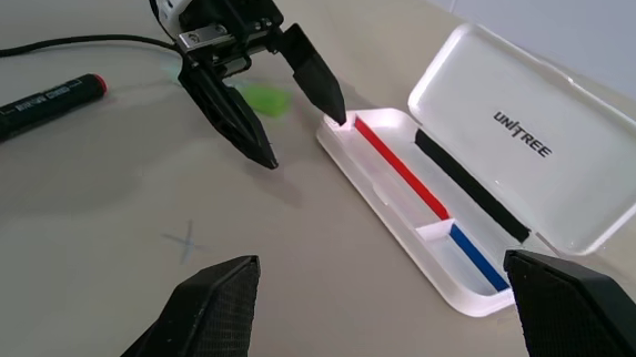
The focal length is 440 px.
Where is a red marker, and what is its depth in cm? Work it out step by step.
Pixel: (50, 99)
Opposite edges: (43, 91), (55, 118)
Size in the image = sqrt((55 - 43)^2 + (118 - 91)^2) = 30 px
True size ≈ 2.0 cm
Distance = focal length * true size / size in the image = 440 * 2.0 / 30 = 29.3 cm
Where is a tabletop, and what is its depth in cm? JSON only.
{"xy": [187, 241], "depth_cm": 24.9}
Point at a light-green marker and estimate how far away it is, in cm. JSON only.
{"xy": [264, 99], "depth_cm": 38.7}
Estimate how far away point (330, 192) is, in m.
0.32
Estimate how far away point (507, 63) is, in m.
0.34
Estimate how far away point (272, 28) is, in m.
0.29
